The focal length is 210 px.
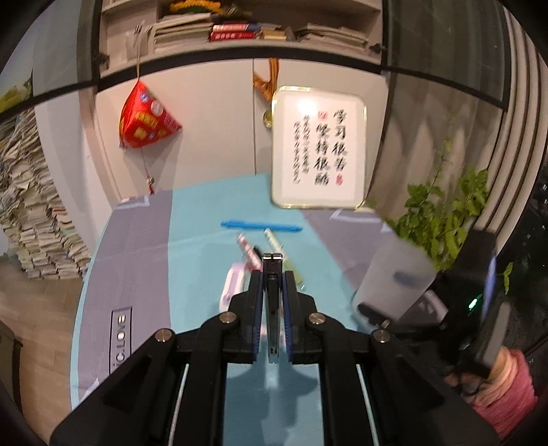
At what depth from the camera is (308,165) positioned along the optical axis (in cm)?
39.5

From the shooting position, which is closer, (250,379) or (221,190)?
(250,379)

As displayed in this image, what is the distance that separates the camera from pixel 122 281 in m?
0.262

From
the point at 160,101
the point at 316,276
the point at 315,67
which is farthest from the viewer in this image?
the point at 315,67

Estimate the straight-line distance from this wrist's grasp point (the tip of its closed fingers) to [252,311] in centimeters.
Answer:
4.9

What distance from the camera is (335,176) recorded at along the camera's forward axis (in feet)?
1.313

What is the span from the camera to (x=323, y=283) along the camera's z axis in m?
0.283

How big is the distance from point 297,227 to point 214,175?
0.450 meters

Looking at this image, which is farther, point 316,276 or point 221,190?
point 221,190

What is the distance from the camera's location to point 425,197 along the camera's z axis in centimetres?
50.9

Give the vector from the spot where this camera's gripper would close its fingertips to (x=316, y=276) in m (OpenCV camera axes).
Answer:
(0.060, 0.040, 0.164)

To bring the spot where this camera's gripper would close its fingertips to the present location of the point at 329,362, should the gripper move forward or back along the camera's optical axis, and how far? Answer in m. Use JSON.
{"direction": "back", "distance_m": 0.077}

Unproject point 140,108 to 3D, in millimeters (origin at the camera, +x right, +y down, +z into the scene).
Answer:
(-341, -292, 392)

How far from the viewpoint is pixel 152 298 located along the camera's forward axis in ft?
0.819

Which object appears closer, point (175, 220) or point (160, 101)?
point (175, 220)

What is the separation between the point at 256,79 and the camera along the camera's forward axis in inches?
20.54

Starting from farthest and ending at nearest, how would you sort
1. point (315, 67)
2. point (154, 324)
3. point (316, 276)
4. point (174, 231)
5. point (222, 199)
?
point (315, 67)
point (222, 199)
point (174, 231)
point (316, 276)
point (154, 324)

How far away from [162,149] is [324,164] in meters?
0.510

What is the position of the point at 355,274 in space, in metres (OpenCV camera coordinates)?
(0.121, 0.075, 0.294)

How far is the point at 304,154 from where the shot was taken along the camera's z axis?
0.390 metres

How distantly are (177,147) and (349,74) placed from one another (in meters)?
0.638

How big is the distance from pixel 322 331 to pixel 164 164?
70.7 centimetres

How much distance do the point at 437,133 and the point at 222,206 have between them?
779 mm

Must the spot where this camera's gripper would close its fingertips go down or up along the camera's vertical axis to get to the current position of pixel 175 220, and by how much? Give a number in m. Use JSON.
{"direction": "up", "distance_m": 0.042}

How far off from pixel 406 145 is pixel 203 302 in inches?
36.81

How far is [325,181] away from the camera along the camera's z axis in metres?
0.403

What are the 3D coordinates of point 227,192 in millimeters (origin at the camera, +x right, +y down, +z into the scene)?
(-108, -71, 461)
